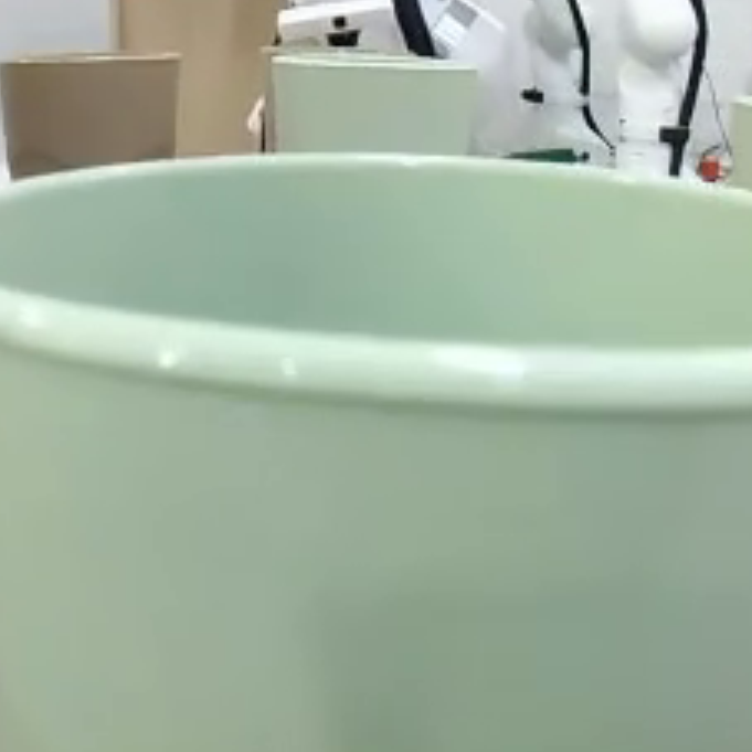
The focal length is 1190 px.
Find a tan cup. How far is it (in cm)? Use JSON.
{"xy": [77, 114], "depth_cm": 51.6}
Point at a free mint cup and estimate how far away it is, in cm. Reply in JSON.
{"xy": [445, 538], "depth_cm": 5.7}
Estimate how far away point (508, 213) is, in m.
0.118
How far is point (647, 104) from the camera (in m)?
1.814
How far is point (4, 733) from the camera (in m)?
0.078
